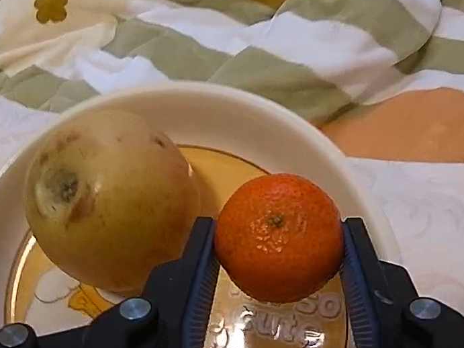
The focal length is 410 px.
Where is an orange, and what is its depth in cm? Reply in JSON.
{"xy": [281, 227], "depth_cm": 10.1}
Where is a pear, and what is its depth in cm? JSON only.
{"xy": [113, 197], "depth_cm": 12.7}
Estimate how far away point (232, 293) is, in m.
0.161
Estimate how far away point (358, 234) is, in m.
0.107
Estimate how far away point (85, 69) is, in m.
0.512
